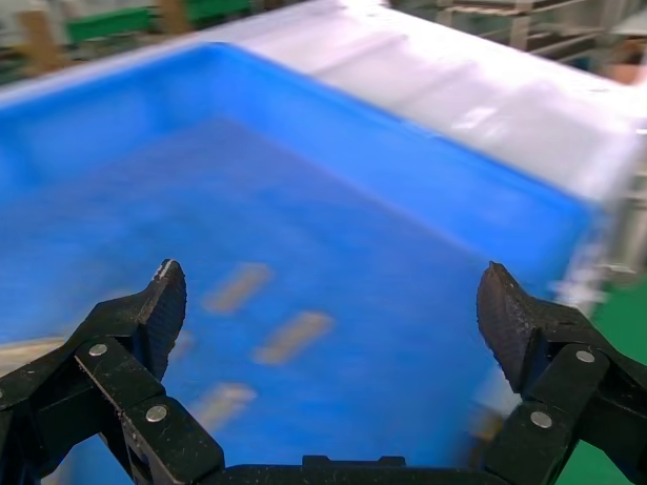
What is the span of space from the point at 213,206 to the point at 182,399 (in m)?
0.180

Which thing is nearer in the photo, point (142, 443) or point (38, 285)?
point (142, 443)

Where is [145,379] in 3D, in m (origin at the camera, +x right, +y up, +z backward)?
(-0.037, -0.028, -0.093)

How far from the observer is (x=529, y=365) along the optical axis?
0.405ft

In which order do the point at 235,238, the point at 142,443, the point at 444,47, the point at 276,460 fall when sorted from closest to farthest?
1. the point at 142,443
2. the point at 276,460
3. the point at 235,238
4. the point at 444,47

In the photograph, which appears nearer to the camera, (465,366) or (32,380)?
(32,380)

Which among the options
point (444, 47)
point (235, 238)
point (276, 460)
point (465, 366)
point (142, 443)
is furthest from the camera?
point (444, 47)

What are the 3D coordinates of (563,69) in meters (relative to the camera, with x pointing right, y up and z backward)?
(0.293, 0.211, -0.571)

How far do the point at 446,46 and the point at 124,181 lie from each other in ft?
1.465

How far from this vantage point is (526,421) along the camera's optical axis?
0.083 metres

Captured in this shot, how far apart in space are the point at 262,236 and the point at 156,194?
0.108 meters

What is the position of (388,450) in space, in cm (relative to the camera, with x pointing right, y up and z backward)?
(3.3, -10.7, -23.4)

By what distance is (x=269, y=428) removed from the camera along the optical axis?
9.42 inches

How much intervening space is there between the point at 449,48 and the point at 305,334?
1.564 ft

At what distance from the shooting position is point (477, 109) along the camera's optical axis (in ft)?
1.635

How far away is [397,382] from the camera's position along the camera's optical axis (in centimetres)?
26.5

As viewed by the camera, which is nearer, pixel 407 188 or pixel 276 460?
pixel 276 460

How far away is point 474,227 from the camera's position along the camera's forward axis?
0.340 m

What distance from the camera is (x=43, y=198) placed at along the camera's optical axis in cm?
37.5

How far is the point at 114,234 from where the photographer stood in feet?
1.145

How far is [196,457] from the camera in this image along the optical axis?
0.243 ft

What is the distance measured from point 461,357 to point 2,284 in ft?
1.000

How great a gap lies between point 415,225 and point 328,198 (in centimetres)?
7.9
